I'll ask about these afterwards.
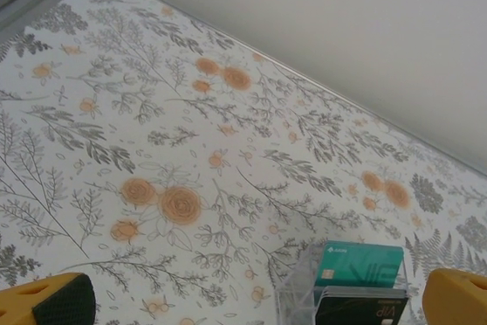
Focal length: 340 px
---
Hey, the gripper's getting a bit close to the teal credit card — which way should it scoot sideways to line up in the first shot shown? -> right
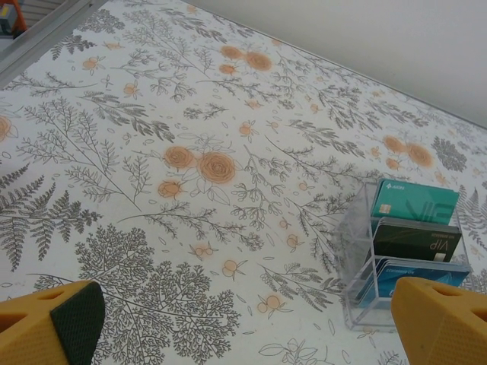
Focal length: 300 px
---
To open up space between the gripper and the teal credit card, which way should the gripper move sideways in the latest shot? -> left
